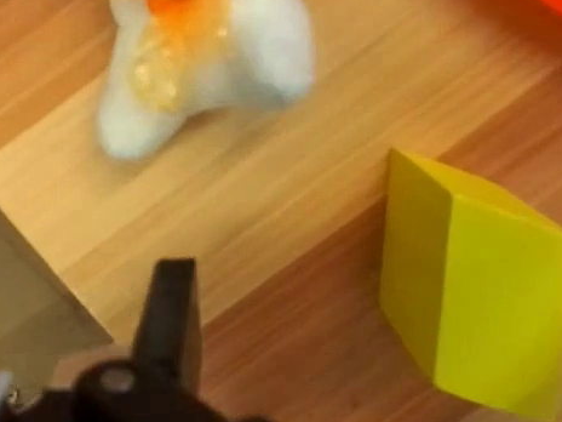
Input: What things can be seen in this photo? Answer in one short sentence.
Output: There is a yellow block, a white object with orange and yellow patches, part of a red-orange object, and a dark gripper part over a striped wooden surface.
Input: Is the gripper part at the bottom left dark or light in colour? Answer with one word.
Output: Dark
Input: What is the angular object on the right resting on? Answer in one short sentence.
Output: It is resting on a wooden surface with light and dark stripes.
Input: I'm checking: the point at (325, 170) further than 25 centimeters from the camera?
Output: nope
